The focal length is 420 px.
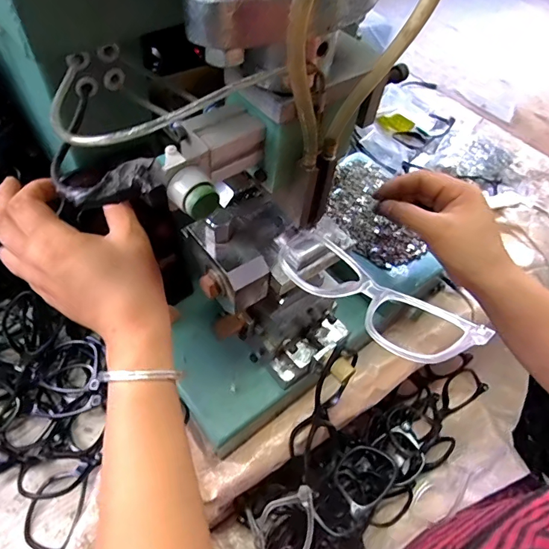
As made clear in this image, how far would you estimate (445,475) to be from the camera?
1.469ft

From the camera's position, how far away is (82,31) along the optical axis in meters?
0.231

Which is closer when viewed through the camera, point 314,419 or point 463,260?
point 463,260

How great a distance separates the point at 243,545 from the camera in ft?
1.481

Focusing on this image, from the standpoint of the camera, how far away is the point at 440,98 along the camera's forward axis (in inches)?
34.78

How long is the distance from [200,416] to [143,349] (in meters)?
0.133

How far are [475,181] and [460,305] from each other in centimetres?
23.4

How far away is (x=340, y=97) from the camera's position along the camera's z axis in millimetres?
234

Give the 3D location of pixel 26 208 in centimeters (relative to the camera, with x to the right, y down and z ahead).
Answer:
(-16.4, -4.4, 26.8)

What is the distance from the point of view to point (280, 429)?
405mm

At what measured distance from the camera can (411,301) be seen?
0.262 metres

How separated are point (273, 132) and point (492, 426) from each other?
48.0cm

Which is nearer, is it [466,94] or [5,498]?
[5,498]

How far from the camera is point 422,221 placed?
0.361m

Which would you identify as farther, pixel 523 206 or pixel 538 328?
pixel 523 206

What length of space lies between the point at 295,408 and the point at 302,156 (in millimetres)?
266

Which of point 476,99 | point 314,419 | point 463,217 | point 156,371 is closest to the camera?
point 156,371

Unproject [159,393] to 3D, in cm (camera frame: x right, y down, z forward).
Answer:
(-8.0, 8.2, 28.9)

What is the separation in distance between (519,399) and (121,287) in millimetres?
647

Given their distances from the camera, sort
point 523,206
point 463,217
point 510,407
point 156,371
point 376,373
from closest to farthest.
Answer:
point 156,371, point 463,217, point 376,373, point 523,206, point 510,407

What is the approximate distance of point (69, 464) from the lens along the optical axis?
1.219 feet

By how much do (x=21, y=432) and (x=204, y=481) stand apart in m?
0.183

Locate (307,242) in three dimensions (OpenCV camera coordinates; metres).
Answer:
(0.023, -0.023, 0.303)
